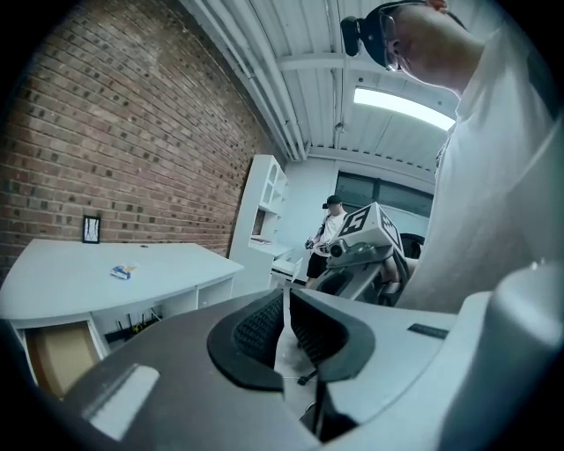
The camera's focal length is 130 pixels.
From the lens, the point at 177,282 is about forty-seven centimetres away.
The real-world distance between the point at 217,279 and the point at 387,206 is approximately three hundred thirty-six centimetres.
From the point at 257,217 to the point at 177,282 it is one hundred sixty-seven centimetres.
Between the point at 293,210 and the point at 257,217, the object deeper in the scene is the point at 293,210.
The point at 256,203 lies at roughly one hundred fifty-four centimetres from the camera.
